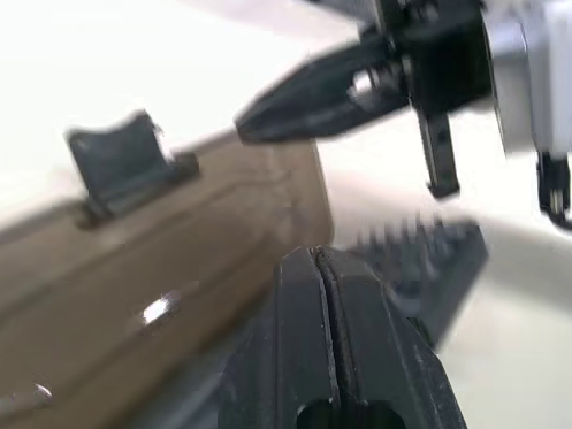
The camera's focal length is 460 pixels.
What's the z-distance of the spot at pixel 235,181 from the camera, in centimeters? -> Looks like 19.5 centimeters.
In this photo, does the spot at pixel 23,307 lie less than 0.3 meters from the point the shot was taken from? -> Yes
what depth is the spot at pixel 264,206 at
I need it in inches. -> The camera is 8.3 inches from the spot at pixel 264,206.
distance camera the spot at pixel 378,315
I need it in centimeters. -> 6.9 centimeters.
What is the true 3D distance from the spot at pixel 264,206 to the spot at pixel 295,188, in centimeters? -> It's about 2.3 centimeters.
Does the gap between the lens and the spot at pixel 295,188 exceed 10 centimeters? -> Yes
